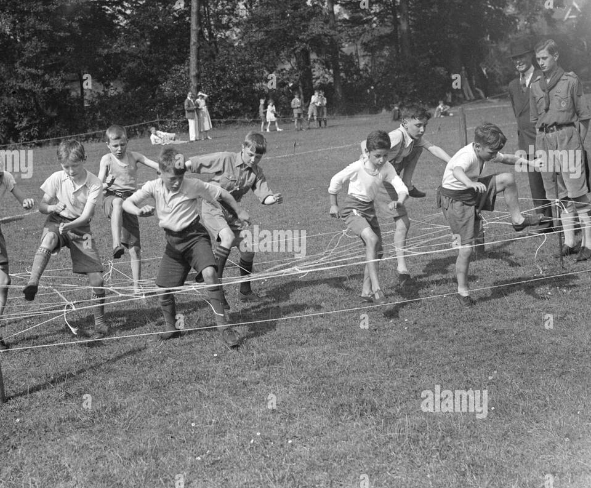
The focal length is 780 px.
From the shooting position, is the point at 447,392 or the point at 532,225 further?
the point at 532,225

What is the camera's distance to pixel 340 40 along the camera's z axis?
42644 millimetres

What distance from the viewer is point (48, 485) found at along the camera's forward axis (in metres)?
4.54

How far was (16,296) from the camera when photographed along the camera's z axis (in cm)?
852

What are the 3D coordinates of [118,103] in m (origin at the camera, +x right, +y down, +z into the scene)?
(-8.40, -6.68, 37.21)

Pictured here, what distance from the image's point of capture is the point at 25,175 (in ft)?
67.0

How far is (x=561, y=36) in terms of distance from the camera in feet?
148

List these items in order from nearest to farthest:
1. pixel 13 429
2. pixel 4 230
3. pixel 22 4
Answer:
pixel 13 429, pixel 4 230, pixel 22 4

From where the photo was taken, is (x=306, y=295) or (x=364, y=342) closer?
(x=364, y=342)

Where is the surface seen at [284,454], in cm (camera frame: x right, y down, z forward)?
(-7, 130, 481)

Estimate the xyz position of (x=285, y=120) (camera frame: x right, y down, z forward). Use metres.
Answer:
(-0.45, -5.78, 36.91)

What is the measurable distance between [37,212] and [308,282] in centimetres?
795

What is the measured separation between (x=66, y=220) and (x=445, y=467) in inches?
175

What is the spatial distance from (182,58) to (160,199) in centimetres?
3400

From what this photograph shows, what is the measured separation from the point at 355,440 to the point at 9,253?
7735 millimetres

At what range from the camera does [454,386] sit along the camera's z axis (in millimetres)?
5692

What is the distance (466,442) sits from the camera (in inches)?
191

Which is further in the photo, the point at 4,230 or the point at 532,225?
the point at 4,230

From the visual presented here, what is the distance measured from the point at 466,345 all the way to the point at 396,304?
119cm

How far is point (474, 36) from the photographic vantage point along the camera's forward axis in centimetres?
4620

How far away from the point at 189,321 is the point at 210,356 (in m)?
1.01

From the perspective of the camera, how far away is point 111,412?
5520mm

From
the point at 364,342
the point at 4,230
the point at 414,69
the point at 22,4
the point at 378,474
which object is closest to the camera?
the point at 378,474
